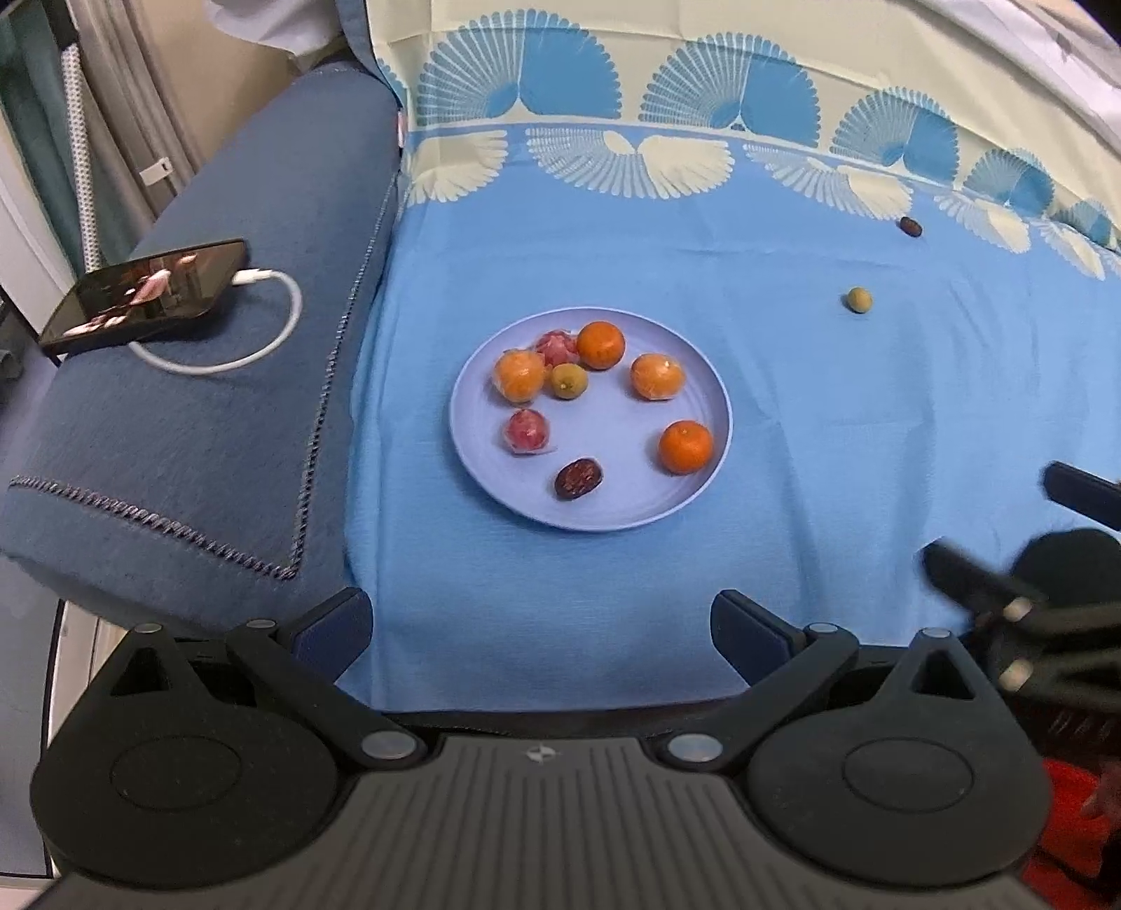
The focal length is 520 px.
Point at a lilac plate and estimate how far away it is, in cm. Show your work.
Location: (609, 425)
Opposite edges: (450, 405), (731, 433)
Span in pixels = √((731 − 450)² + (433 − 405)²) = 282 px
Actual span ≈ 19.9 cm
Depth = focal length × actual span / span in pixels = 520 × 19.9 / 282 = 36.7 cm
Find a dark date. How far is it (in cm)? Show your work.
Location: (578, 478)
Opposite edges: (556, 492), (599, 466)
Span in pixels = √((599 − 556)² + (492 − 466)²) = 50 px
Actual span ≈ 3.3 cm
Depth = focal length × actual span / span in pixels = 520 × 3.3 / 50 = 34.3 cm
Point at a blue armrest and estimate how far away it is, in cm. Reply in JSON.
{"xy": [184, 503], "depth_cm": 21.2}
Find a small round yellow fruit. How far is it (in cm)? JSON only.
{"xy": [569, 377], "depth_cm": 37.7}
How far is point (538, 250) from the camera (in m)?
0.50
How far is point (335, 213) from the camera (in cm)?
37.8
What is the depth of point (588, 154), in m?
0.58
